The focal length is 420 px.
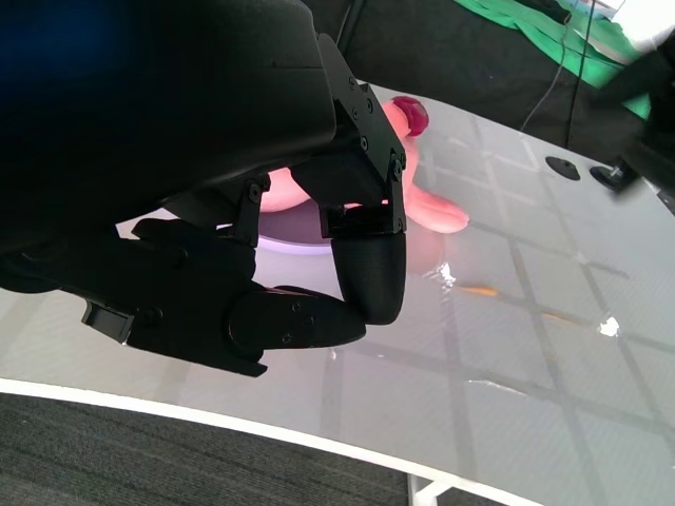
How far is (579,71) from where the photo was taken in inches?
34.38

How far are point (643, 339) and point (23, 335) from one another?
0.485 meters

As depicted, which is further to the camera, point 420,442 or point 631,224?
point 631,224

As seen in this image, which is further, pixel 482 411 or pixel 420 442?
pixel 482 411

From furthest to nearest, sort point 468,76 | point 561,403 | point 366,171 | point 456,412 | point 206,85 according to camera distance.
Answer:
1. point 468,76
2. point 561,403
3. point 456,412
4. point 366,171
5. point 206,85

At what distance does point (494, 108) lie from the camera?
961mm

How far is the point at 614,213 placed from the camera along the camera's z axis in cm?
57.6

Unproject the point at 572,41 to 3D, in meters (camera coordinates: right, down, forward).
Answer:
(0.508, -0.470, 0.918)

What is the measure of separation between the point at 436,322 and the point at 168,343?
25.7 cm

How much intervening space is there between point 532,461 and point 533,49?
0.885 metres

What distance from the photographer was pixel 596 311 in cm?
39.9

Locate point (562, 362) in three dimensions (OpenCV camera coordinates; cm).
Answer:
(17.7, 8.8, 33.5)

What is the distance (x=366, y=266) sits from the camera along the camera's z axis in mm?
132

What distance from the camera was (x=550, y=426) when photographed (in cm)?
28.6

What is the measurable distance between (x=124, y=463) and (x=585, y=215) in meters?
0.883

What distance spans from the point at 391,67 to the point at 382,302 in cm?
91.3

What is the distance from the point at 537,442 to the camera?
27.3cm

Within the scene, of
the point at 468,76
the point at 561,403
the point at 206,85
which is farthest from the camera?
the point at 468,76

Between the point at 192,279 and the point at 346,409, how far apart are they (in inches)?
7.02

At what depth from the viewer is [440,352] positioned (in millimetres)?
298

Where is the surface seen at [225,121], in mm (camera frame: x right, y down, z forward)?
(-21, -23, 73)

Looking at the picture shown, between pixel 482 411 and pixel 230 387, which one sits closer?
pixel 230 387

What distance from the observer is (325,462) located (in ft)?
2.966
